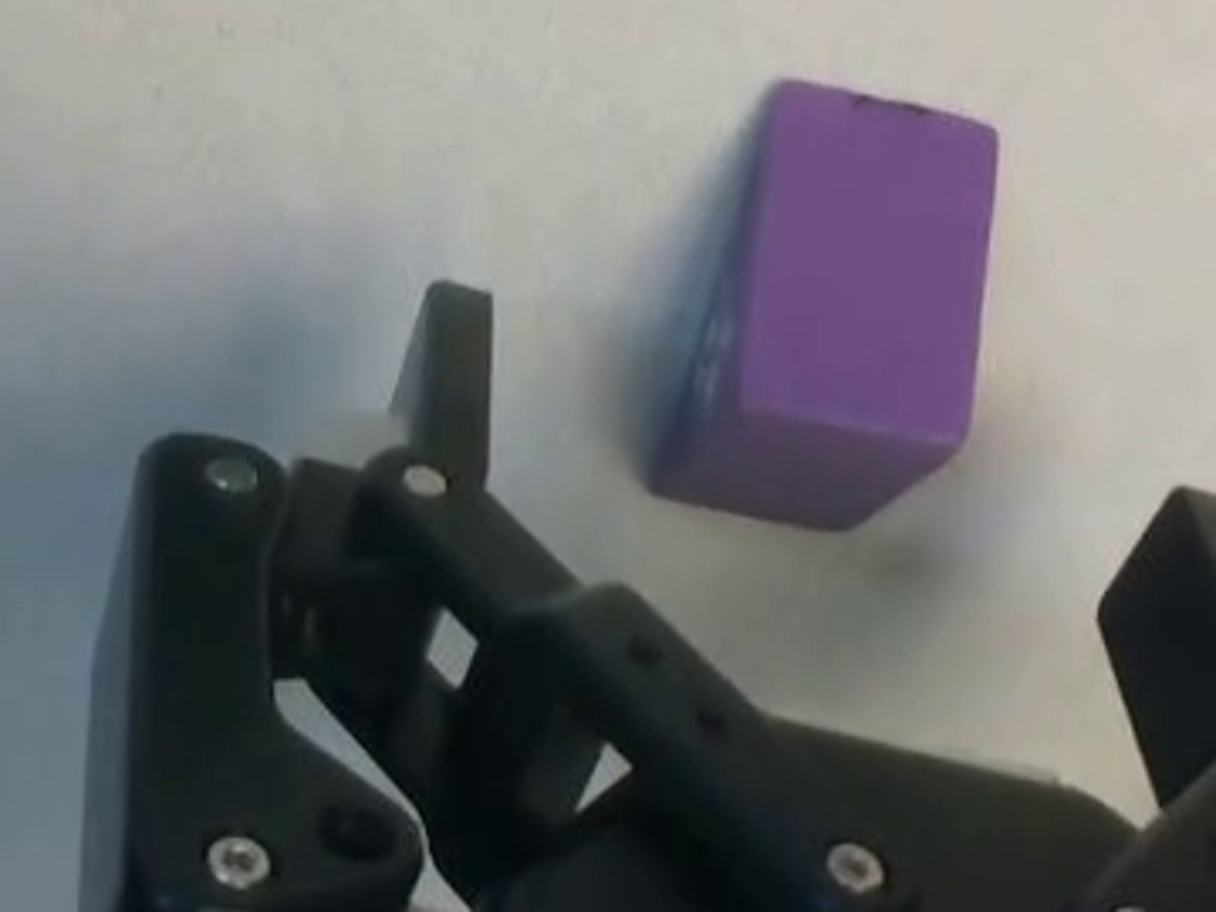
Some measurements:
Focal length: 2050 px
**Question:** I'm about to grab the block @ (832, 346). How wide is it (centimetres)?
**Answer:** approx. 3.4 centimeters

